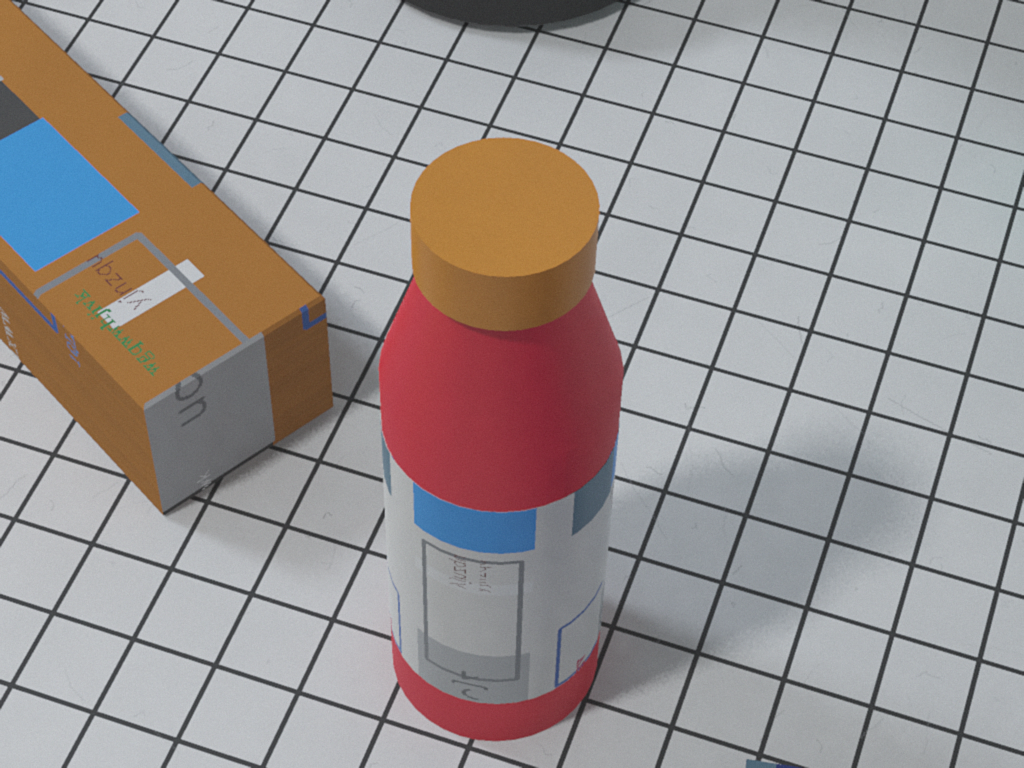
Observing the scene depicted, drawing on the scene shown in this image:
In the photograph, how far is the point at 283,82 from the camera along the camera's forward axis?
1.817 feet

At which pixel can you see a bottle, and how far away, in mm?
(499,442), 363 mm

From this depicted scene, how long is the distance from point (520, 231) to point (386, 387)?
0.045 m

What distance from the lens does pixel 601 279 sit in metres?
0.515

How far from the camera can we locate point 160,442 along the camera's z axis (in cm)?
45.2

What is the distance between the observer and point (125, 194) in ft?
1.563

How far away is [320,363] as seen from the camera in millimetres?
475

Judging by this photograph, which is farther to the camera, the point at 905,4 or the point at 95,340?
the point at 905,4

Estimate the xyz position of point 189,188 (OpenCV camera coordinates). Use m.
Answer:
(-0.070, -0.043, 0.478)

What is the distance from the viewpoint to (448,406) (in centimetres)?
36.1

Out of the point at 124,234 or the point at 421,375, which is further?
the point at 124,234

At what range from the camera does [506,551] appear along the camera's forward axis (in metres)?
0.385

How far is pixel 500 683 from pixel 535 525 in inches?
2.05

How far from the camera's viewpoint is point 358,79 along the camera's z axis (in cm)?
55.5

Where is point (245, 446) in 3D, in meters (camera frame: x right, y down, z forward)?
(-0.058, 0.014, 0.475)

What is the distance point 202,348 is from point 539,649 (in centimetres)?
9.6

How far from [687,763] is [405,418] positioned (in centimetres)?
11.0

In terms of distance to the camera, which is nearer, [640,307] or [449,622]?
[449,622]
